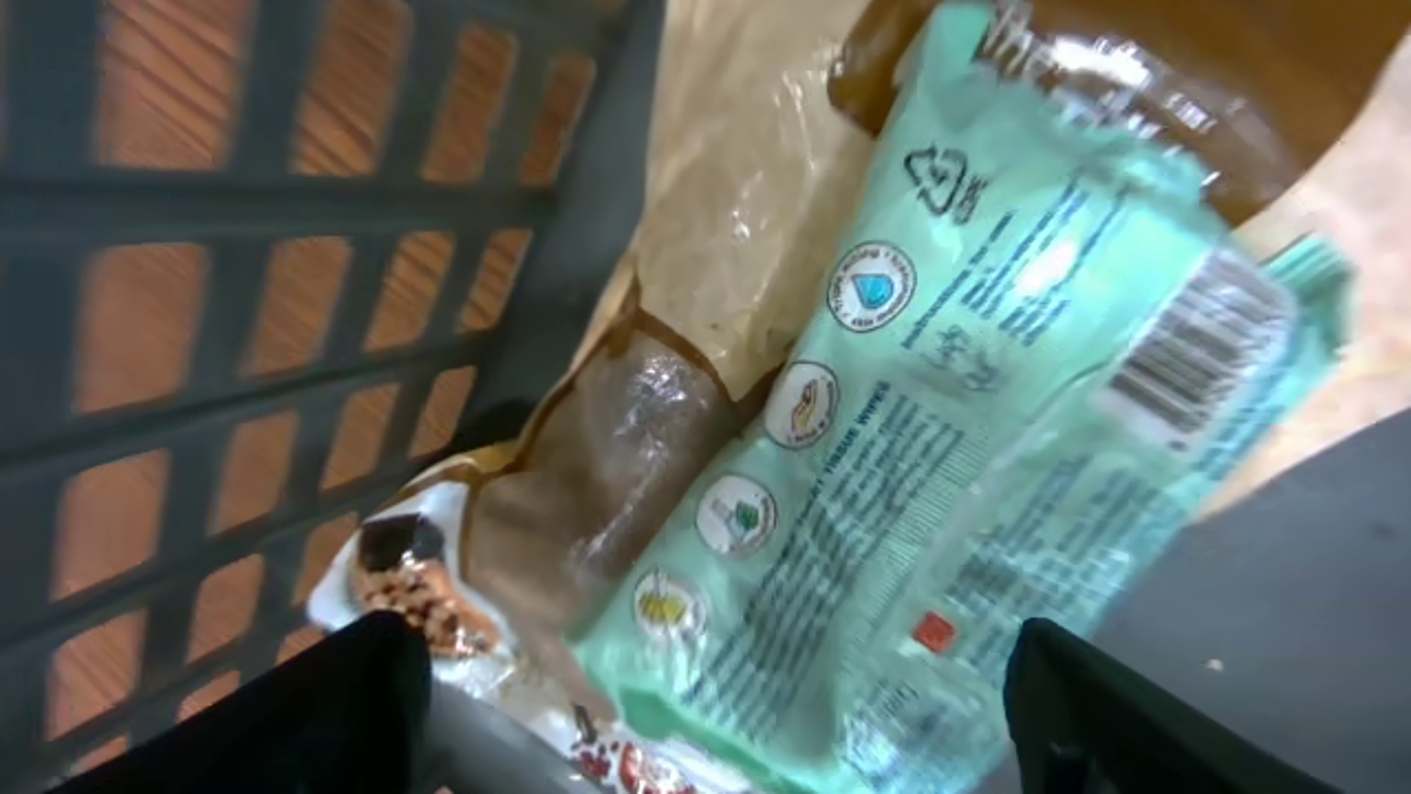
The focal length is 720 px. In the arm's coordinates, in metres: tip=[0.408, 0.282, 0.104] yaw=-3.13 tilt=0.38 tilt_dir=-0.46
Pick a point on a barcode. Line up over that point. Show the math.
Barcode: at (1202, 351)
Where the gripper would land: (733, 596)
Offset right in the picture ≈ 0.061 m
Offset up in the picture ≈ 0.037 m
Picture right, in the arm's axes = (cos(yaw), sin(yaw)) = (cos(-3.13), sin(-3.13)) = (-1.000, -0.012)
Picture up, in the arm's axes = (-sin(yaw), cos(yaw)) = (0.012, -1.000)
Move = offset right · picture right + offset up · picture up = 0.061 · (-1.000, -0.012) + 0.037 · (0.012, -1.000) = (-0.061, -0.038) m
New position = tip + move = (0.408, 0.282) + (-0.061, -0.038) = (0.347, 0.244) m
Distance to move = √((-0.061)² + (-0.038)²) = 0.072 m
Already lined up (within 0.02 m)? 0.072 ≥ 0.02, so no
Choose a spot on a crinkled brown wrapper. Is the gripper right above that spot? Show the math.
Crinkled brown wrapper: at (618, 442)
Where the gripper would land: (733, 596)
Offset right in the picture ≈ -0.030 m
Offset up in the picture ≈ 0.013 m
Picture right, in the arm's axes = (cos(yaw), sin(yaw)) = (cos(-3.13), sin(-3.13)) = (-1.000, -0.012)
Picture up, in the arm's axes = (-sin(yaw), cos(yaw)) = (0.012, -1.000)
Move = offset right · picture right + offset up · picture up = -0.030 · (-1.000, -0.012) + 0.013 · (0.012, -1.000) = (0.030, -0.013) m
New position = tip + move = (0.408, 0.282) + (0.030, -0.013) = (0.438, 0.269) m
Distance to move = √(0.030² + (-0.013)²) = 0.033 m
Lined up (within 0.02 m)? 0.033 ≥ 0.02, so no
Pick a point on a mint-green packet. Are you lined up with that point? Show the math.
Mint-green packet: at (968, 442)
Where the gripper would land: (733, 596)
Offset right in the picture ≈ 0.031 m
Offset up in the picture ≈ 0.023 m
Picture right, in the arm's axes = (cos(yaw), sin(yaw)) = (cos(-3.13), sin(-3.13)) = (-1.000, -0.012)
Picture up, in the arm's axes = (-sin(yaw), cos(yaw)) = (0.012, -1.000)
Move = offset right · picture right + offset up · picture up = 0.031 · (-1.000, -0.012) + 0.023 · (0.012, -1.000) = (-0.031, -0.023) m
New position = tip + move = (0.408, 0.282) + (-0.031, -0.023) = (0.377, 0.259) m
Distance to move = √((-0.031)² + (-0.023)²) = 0.039 m
Lined up (within 0.02 m)? 0.039 ≥ 0.02, so no
